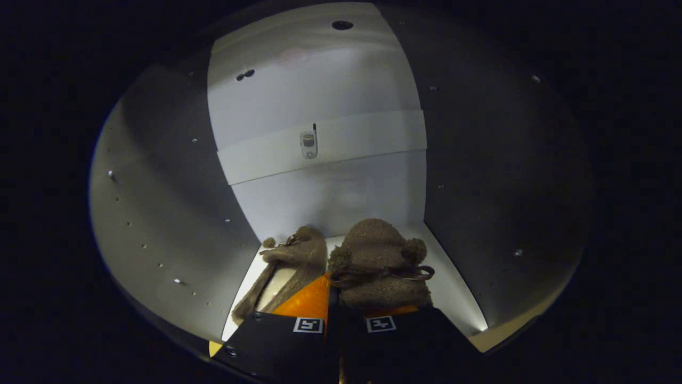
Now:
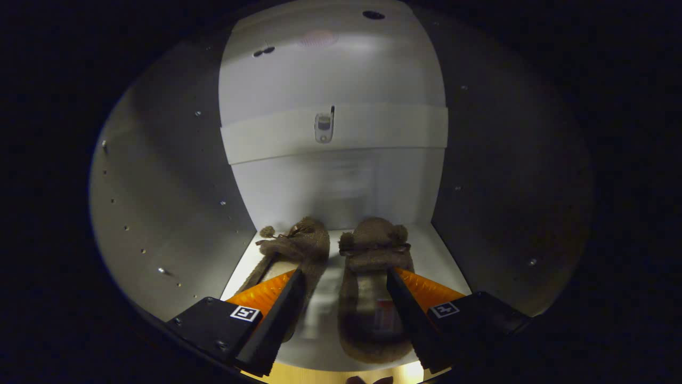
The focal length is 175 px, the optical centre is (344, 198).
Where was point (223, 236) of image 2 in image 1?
[230, 249]
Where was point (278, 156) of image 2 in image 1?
[273, 173]
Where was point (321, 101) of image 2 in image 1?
[303, 119]
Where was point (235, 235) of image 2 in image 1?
[241, 247]
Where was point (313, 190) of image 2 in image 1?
[308, 201]
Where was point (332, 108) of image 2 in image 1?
[314, 125]
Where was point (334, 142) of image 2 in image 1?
[320, 157]
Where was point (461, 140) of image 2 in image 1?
[438, 140]
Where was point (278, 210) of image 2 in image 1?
[277, 223]
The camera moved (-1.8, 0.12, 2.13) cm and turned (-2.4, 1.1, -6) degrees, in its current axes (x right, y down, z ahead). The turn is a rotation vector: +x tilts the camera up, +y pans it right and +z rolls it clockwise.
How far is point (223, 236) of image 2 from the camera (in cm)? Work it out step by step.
In image 1: (230, 249)
Lens distortion: too large to triangulate
Depth ≈ 21.0 cm
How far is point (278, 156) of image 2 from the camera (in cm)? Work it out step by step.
In image 1: (273, 173)
Lens distortion: too large to triangulate
Depth ≈ 22.6 cm
